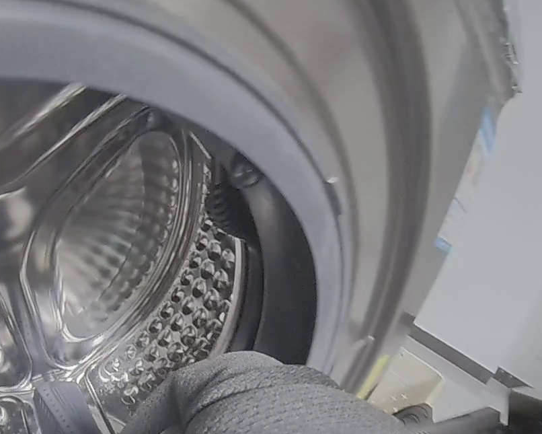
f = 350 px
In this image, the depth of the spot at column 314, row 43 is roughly 12.3 cm.
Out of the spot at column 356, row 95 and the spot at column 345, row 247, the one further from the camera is the spot at column 345, row 247.
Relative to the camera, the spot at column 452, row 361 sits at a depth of 211.9 cm.
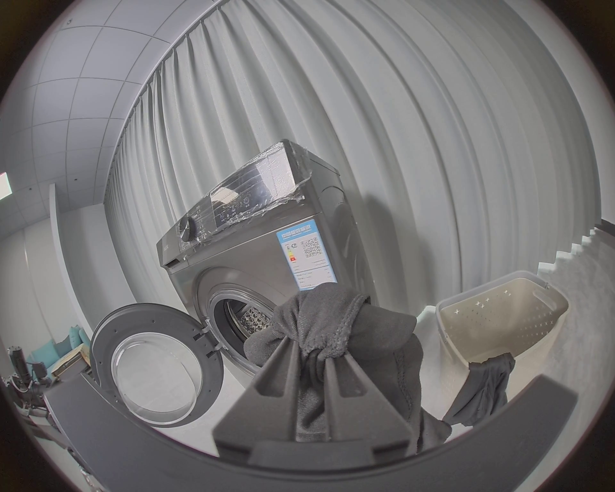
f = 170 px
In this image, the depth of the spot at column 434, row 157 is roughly 53.9 cm.
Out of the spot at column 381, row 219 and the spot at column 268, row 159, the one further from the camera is the spot at column 381, row 219.
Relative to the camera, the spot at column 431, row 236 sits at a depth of 68.1 cm.
